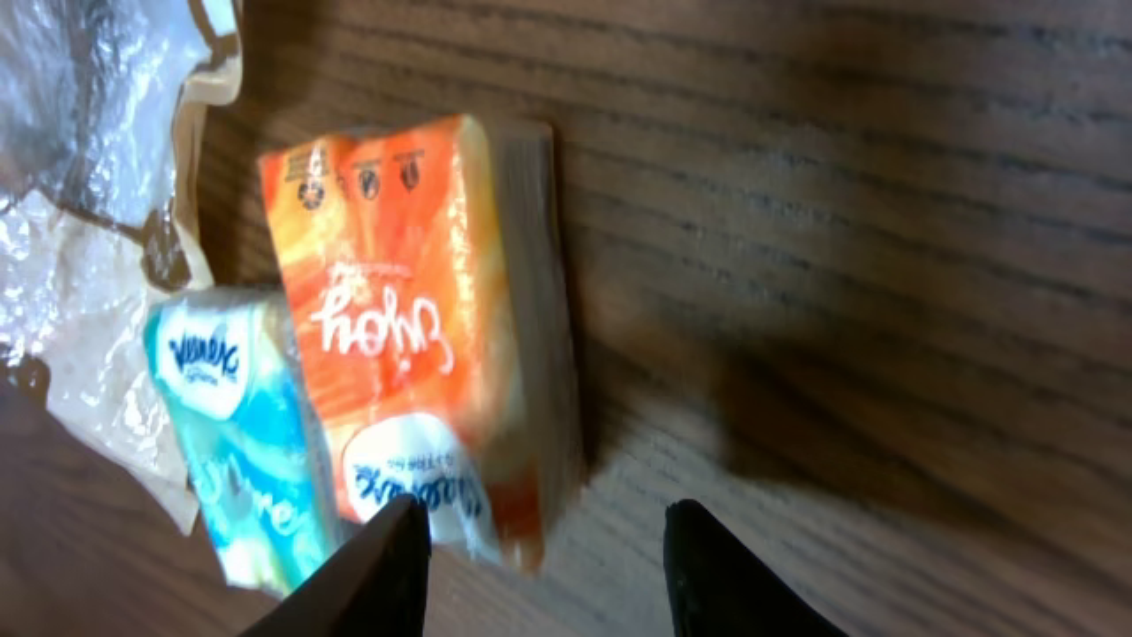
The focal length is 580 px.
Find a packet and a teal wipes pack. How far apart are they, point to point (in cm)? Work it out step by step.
Packet: pixel (411, 213), depth ≈ 8.7 cm
Teal wipes pack: pixel (221, 354), depth ≈ 11.8 cm
Offset in the image plane ≈ 5.3 cm
Depth offset = 11.8 - 8.7 = 3.1 cm
Total distance = sqrt(offset in the image plane^2 + depth offset^2) = sqrt(5.3^2 + 3.1^2) = 6.1 cm
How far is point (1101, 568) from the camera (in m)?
0.084
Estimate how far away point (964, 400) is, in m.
0.086
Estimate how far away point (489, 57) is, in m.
0.106
